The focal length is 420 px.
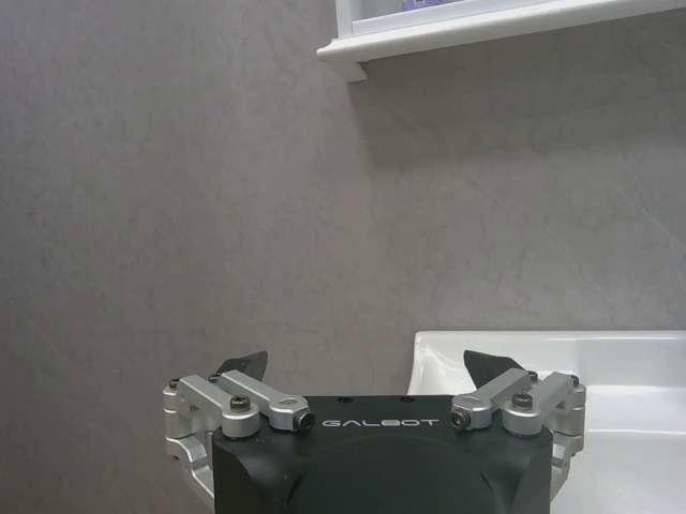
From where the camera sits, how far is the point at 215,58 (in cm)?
60.5

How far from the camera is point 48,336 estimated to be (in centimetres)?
80.1

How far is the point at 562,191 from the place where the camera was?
0.532m

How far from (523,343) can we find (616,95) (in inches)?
12.86

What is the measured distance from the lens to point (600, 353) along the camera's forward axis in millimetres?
539

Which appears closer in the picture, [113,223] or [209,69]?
[209,69]

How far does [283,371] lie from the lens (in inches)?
27.28

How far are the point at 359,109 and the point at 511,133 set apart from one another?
20.1 centimetres

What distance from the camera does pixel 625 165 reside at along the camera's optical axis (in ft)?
1.670

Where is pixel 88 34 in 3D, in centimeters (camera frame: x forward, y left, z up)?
(65.0, 40.2, 35.9)

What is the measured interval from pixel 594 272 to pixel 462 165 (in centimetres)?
22.1

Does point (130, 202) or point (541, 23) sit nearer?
point (541, 23)

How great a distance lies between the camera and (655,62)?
0.481 meters

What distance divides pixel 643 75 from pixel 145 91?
0.680 meters

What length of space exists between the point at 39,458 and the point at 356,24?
3.385 ft

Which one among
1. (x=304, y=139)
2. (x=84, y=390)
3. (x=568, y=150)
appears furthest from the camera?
(x=84, y=390)

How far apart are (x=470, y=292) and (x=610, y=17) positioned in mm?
349

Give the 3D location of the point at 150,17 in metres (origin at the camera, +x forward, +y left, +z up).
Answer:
(0.618, 0.289, 0.367)

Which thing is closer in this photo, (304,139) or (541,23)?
(541,23)

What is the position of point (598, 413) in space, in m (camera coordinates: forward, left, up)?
(0.496, -0.304, -0.180)

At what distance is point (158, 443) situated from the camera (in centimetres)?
79.5

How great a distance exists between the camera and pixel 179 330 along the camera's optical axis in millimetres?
725

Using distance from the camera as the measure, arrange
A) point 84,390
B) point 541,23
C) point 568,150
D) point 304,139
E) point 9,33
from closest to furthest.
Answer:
point 541,23 → point 568,150 → point 304,139 → point 9,33 → point 84,390
